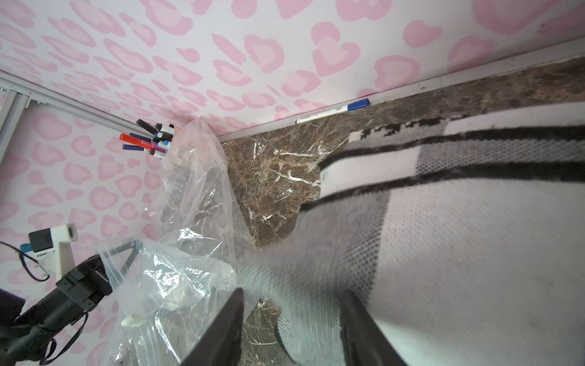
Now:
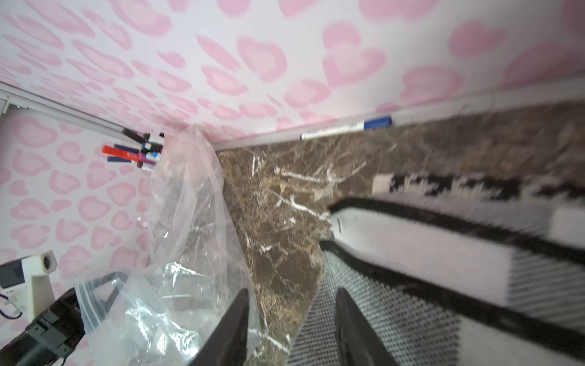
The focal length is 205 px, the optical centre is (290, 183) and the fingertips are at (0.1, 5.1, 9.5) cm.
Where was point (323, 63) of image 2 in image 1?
[313, 55]
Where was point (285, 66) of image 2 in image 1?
[283, 59]
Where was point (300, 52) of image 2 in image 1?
[294, 47]
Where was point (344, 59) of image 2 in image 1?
[329, 51]
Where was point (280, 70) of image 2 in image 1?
[278, 62]
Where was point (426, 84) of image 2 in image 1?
[392, 70]
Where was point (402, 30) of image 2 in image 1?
[370, 27]
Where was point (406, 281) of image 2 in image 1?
[360, 187]
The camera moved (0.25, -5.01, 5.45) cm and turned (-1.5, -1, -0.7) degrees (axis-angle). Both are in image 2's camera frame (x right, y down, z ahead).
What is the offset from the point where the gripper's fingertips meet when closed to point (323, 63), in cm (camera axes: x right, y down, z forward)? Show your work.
Match in image 1: (313, 55)
Lens distortion: small, but non-square pixels can throw off triangulation
Depth by eye ≈ 22.2 cm
Right of the camera ≈ 3.6 cm
Down from the camera ≈ -12.1 cm
Offset = (right, down, depth) − fingertips = (3.6, -12.1, 22.2) − (0.1, 5.1, 9.5) = (3.5, -17.2, 12.7) cm
If I closed now, would that point be between the fingertips? no
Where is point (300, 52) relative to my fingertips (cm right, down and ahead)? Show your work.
Match in image 1: (294, 47)
Lens distortion: small, but non-square pixels can throw off triangulation
Depth by eye ≈ 21.5 cm
Right of the camera ≈ 1.1 cm
Down from the camera ≈ -12.9 cm
Offset = (right, down, depth) − fingertips = (1.1, -12.9, 21.5) − (0.1, 5.1, 9.5) = (1.0, -18.0, 12.0) cm
If I closed now, would that point be between the fingertips? no
